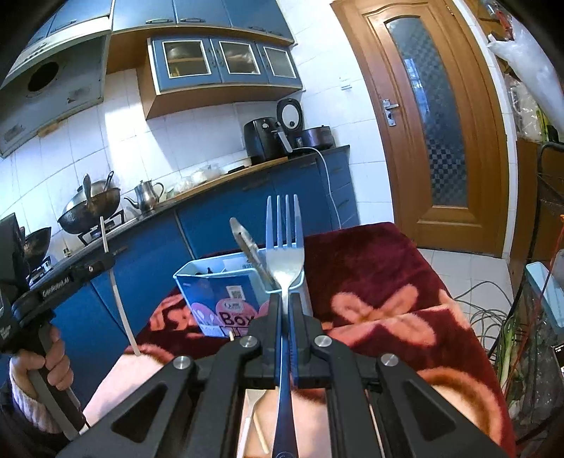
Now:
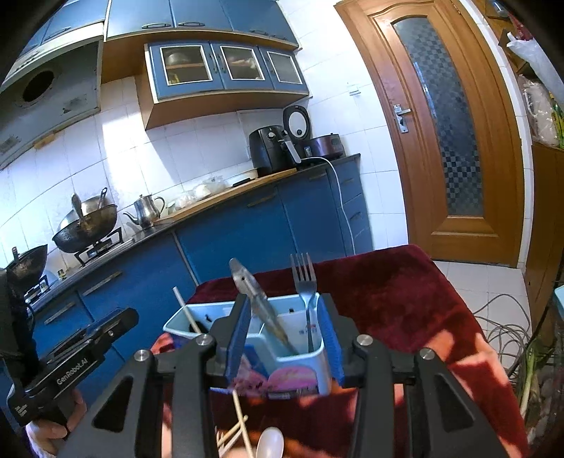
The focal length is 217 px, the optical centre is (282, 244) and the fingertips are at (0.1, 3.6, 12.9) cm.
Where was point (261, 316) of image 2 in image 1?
[254, 264]
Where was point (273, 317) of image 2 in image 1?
[263, 264]
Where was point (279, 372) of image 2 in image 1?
[267, 304]
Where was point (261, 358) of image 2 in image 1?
[254, 289]
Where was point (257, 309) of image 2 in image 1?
[251, 259]
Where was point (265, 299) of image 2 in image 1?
[258, 251]
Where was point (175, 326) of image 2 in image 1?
[184, 273]
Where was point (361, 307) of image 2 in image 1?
[338, 266]
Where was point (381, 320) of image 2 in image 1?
[355, 275]
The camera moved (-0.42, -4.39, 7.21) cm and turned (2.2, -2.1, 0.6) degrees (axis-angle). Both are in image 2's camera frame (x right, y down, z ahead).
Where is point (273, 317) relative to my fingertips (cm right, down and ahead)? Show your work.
Match in image 1: (263, 264)
Lens distortion: too large to triangulate
Estimated depth ≈ 23.6 cm
Right of the camera ≈ -1.1 cm
Down from the camera ≈ 8.4 cm
From the fingertips = (right, down, depth) − fingertips = (-1.1, 8.4, 23.6) − (0.1, 3.6, 12.9) = (-1.2, 4.8, 10.7) cm
Is that point where the fingertips would close? no
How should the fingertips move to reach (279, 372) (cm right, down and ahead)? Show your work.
Match in image 1: (267, 304)
Lens distortion: too large to triangulate
Estimated depth ≈ 19.1 cm
Right of the camera ≈ -0.3 cm
Down from the camera ≈ 13.0 cm
From the fingertips = (right, down, depth) − fingertips = (-0.3, 13.0, 19.1) − (0.1, 3.6, 12.9) = (-0.4, 9.4, 6.2) cm
Is that point where the fingertips would close? no
